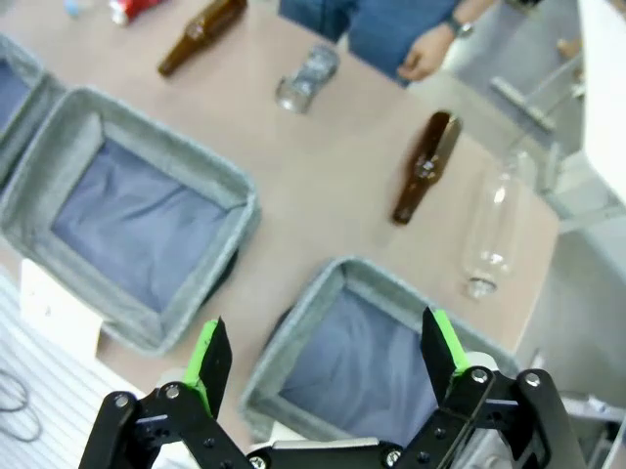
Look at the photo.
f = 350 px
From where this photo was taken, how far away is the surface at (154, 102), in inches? 18 in.
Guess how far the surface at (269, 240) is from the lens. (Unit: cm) 46 cm.
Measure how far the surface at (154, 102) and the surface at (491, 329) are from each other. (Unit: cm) 62 cm.
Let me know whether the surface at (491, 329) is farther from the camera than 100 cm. No.
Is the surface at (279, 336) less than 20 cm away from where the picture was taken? No.
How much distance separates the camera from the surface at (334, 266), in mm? 357 mm.
